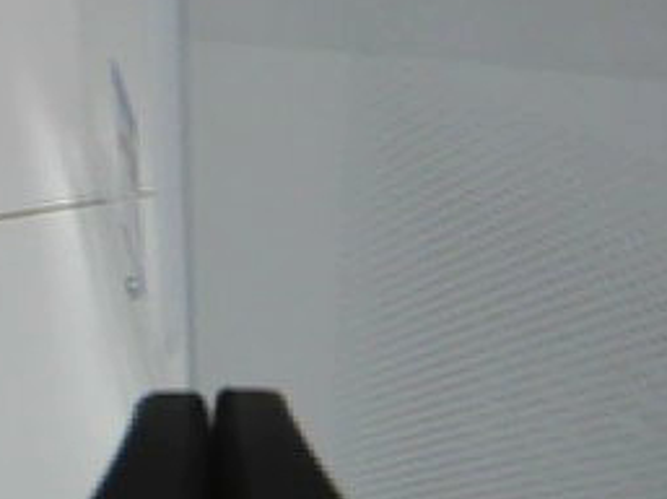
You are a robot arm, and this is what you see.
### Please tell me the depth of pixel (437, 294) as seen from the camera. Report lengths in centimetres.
22.6 cm

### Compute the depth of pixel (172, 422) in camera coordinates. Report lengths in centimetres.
11.1 cm

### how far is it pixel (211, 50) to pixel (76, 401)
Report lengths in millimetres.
244 mm

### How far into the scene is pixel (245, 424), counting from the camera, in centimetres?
11.1 cm

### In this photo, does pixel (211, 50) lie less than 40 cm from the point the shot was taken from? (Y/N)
Y

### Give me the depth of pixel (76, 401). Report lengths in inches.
17.8 in

